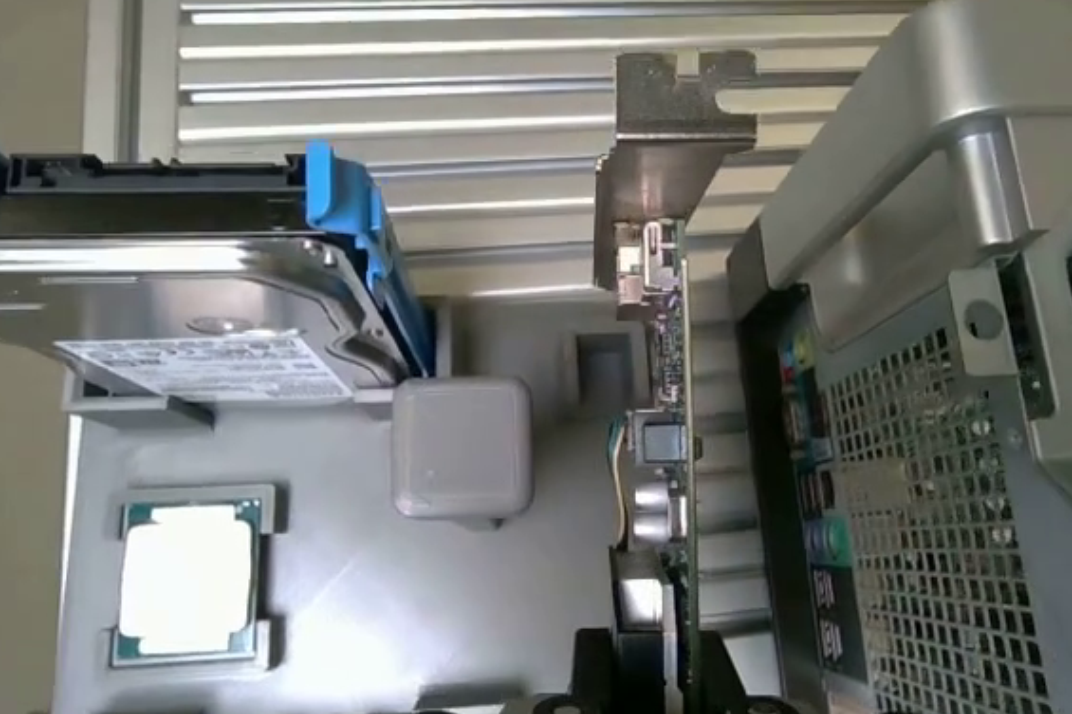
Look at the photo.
With x increasing rightward in the image, would sorting the list [the hard drive, the gpu] by descending x leave it unchanged?
no
To swap the places of the pale rounded block at (462, 449) and the gpu, which way in the image must the pale rounded block at (462, 449) move, right or left?
right
If a cord tied at the lens exactly reached the hard drive, would it be too short for the processor chip at (188, 576)?
yes
To nest the hard drive onto the pale rounded block at (462, 449), which horizontal direction must the hard drive move as the camera sees it: right or left?
right
If the camera moved only as far as the processor chip at (188, 576) is away, would it still fall short of the gpu?
no
Suppose a haze effect is added that grows stronger toward the bottom of the picture; which of the hard drive or the gpu looks hazier?
the gpu
